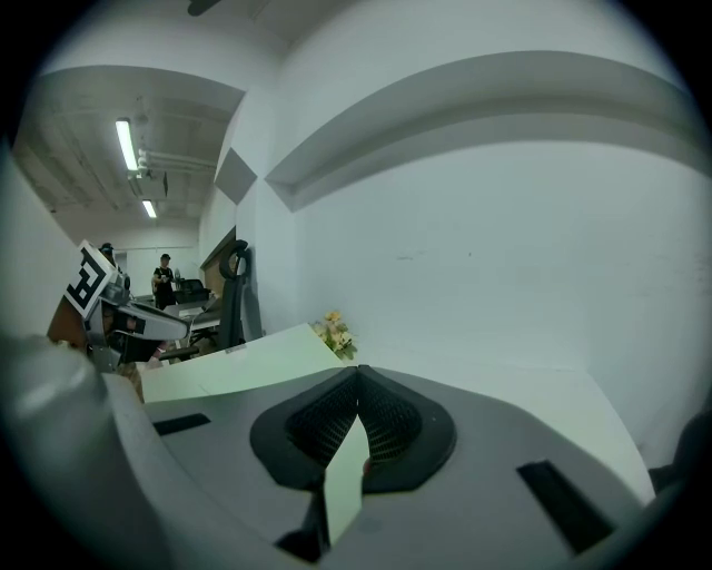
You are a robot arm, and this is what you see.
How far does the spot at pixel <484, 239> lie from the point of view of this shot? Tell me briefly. It's 33.5 centimetres away.
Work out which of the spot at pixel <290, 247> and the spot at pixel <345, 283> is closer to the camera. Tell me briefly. The spot at pixel <345, 283> sits closer.
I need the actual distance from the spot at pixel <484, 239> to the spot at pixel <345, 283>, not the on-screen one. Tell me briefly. Estimated: 45.4 centimetres.
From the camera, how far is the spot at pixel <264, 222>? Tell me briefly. Looks like 68.2 centimetres.
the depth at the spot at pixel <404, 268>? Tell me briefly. About 47.1 centimetres from the camera.
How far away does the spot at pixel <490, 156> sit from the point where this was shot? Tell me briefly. Roughly 28.7 centimetres.
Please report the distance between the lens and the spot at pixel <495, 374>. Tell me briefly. I'd estimate 30.1 centimetres.
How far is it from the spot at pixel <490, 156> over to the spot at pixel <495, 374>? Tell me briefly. 52.5 centimetres or so.
